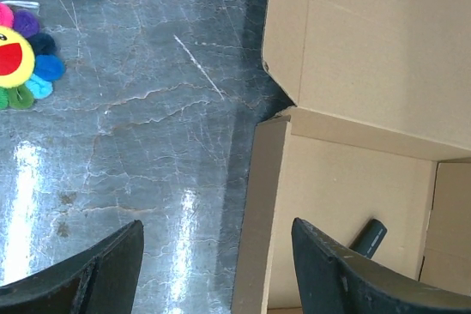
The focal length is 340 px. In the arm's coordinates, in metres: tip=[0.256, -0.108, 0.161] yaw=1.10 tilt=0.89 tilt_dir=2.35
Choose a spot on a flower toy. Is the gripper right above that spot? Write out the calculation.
Flower toy: at (3, 65)
Spot straight below the gripper: (155, 197)
Offset right in the picture ≈ -0.106 m
Offset up in the picture ≈ 0.095 m
Picture right, in the arm's axes = (cos(yaw), sin(yaw)) = (cos(1.10), sin(1.10)) = (0.454, 0.891)
Picture up, in the arm's axes = (-sin(yaw), cos(yaw)) = (-0.891, 0.454)
Move = offset right · picture right + offset up · picture up = -0.106 · (0.454, 0.891) + 0.095 · (-0.891, 0.454) = (-0.133, -0.051) m
New position = tip + move = (0.256, -0.108) + (-0.133, -0.051) = (0.123, -0.159) m
Distance to move = √((-0.133)² + (-0.051)²) = 0.142 m
Lined up (within 0.02 m)? 0.142 ≥ 0.02, so no
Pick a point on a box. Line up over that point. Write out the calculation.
Box: at (379, 59)
Spot straight below the gripper: (155, 197)
Offset right in the picture ≈ 0.186 m
Offset up in the picture ≈ 0.119 m
Picture right, in the arm's axes = (cos(yaw), sin(yaw)) = (cos(1.10), sin(1.10)) = (0.454, 0.891)
Picture up, in the arm's axes = (-sin(yaw), cos(yaw)) = (-0.891, 0.454)
Move = offset right · picture right + offset up · picture up = 0.186 · (0.454, 0.891) + 0.119 · (-0.891, 0.454) = (-0.022, 0.220) m
New position = tip + move = (0.256, -0.108) + (-0.022, 0.220) = (0.234, 0.112) m
Distance to move = √((-0.022)² + 0.220²) = 0.221 m
Lined up to begin with (within 0.02 m)? 0.221 ≥ 0.02, so no
